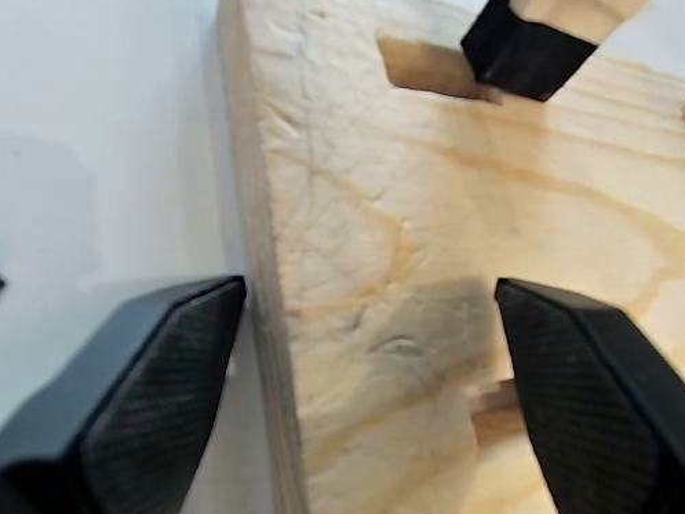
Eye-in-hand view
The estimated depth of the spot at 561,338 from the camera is 2.7 in.
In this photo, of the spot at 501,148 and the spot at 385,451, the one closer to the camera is the spot at 385,451.
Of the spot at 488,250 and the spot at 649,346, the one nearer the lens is the spot at 649,346.
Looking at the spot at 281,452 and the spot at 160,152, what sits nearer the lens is the spot at 281,452.
